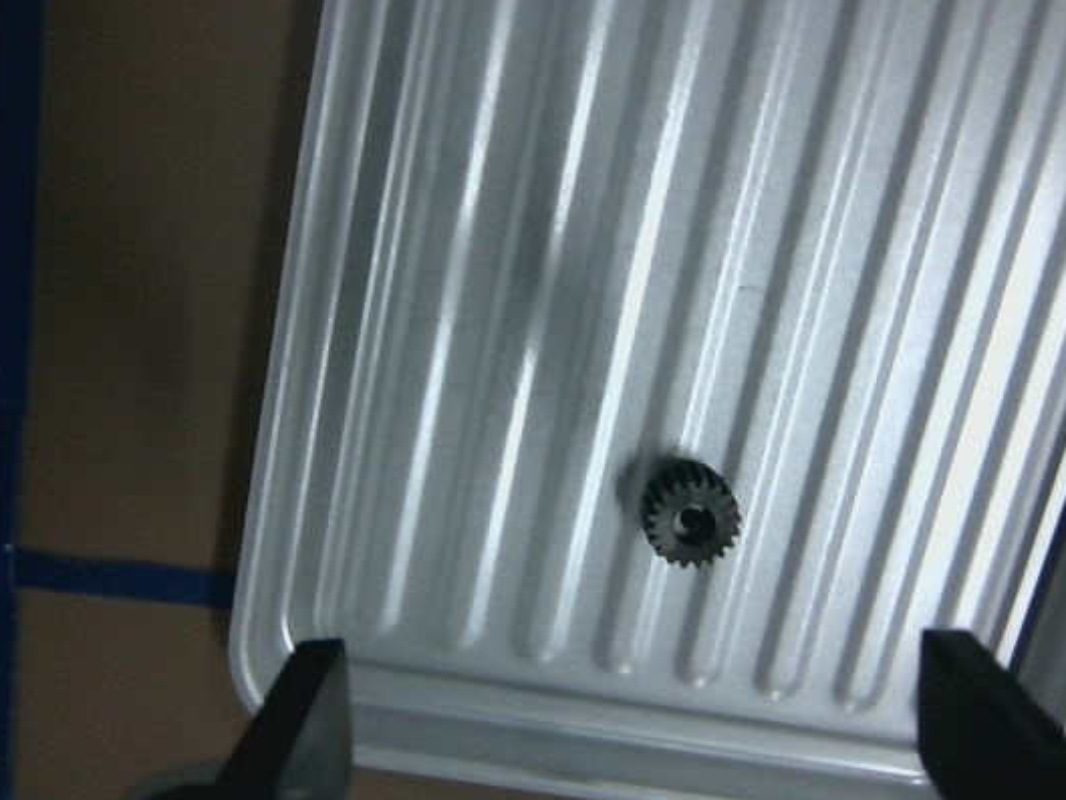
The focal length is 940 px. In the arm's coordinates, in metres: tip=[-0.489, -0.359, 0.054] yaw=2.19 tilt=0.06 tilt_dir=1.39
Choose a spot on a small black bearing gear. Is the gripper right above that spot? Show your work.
Small black bearing gear: at (690, 508)
Spot straight below the gripper: (598, 524)
Gap right in the picture ≈ 0.020 m
Gap up in the picture ≈ 0.006 m
Picture right, in the arm's axes = (cos(yaw), sin(yaw)) = (cos(2.19), sin(2.19)) = (-0.580, 0.814)
Picture up, in the arm's axes = (-sin(yaw), cos(yaw)) = (-0.814, -0.580)
Move = gap right · picture right + gap up · picture up = 0.020 · (-0.580, 0.814) + 0.006 · (-0.814, -0.580) = (-0.016, 0.013) m
Target = tip + move = (-0.489, -0.359) + (-0.016, 0.013) = (-0.505, -0.346) m
Length of the move = √((-0.016)² + 0.013²) = 0.021 m
Lined up (within 0.02 m)? 0.021 ≥ 0.02, so no
